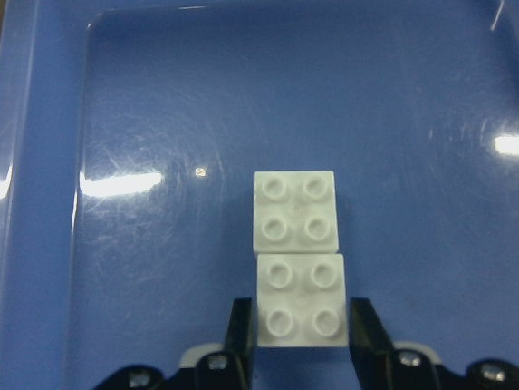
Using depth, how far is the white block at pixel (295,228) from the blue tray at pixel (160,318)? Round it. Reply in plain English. roughly 0.07 m
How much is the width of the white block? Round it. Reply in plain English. Approximately 0.03 m.
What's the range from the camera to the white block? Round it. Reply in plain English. Somewhere near 0.16 m.
